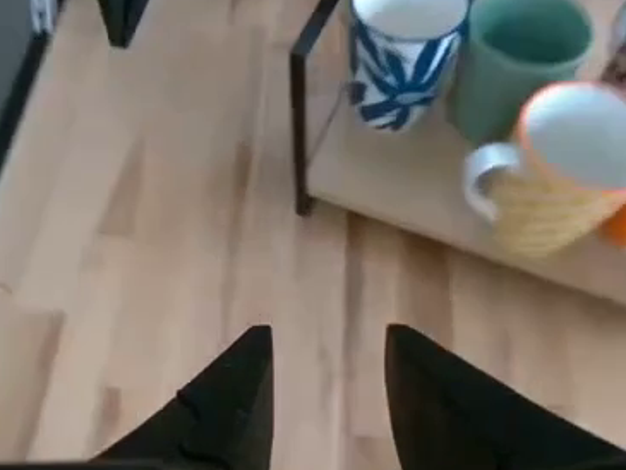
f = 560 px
Question: In this shot, which object is farther from the gripper's fingertips, the teal-green mug @ (530, 31) or the handle @ (496, 156)?
Answer: teal-green mug

Question: Based on the image, should the gripper go right or left to line up with the blue-rimmed white mug @ (412, 0)?
Answer: right

Question: To place the blue-rimmed white mug @ (412, 0) at the yellow-dotted mug @ (583, 158), which direction across the image would it travel, left or right?
Answer: right

Question: In image coordinates, must the handle @ (496, 156) move up or down to reach the blue-rimmed white mug @ (412, 0)?
Answer: up

Question: quick one: in the image, would the teal-green mug @ (530, 31) go down or up to get to the yellow-dotted mug @ (583, 158)?
Answer: down

Question: Does pushing the gripper 40 centimeters ahead make its fingertips undershoot the yellow-dotted mug @ (583, 158)? (Y/N)
Answer: N

